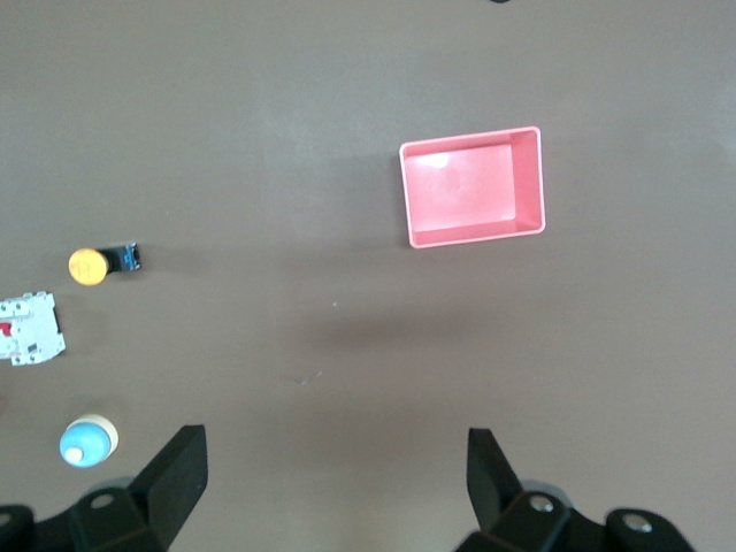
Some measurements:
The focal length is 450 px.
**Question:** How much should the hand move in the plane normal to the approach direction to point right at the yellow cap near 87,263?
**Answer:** Left by 285 millimeters and up by 39 millimeters

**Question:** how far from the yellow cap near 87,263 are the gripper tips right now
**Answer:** Roughly 425 millimeters

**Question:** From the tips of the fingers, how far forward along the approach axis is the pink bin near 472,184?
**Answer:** Roughly 376 millimeters

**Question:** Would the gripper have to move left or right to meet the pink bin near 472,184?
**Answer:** Right

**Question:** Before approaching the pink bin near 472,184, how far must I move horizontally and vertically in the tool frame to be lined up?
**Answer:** Right by 133 millimeters and up by 127 millimeters

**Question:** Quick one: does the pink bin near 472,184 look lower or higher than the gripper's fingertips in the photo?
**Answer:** Higher

